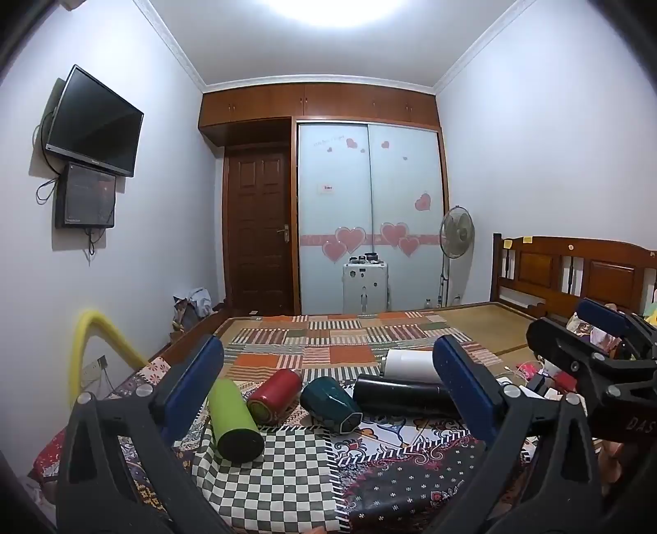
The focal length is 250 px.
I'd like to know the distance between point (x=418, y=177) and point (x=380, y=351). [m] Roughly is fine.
1.90 metres

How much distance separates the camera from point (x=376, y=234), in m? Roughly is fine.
2.34 metres

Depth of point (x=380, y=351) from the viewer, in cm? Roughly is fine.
100 centimetres

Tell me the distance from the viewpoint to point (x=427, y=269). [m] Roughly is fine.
2.39 metres

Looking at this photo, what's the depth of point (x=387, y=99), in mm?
2166 millimetres

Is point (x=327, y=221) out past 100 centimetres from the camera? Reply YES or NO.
YES

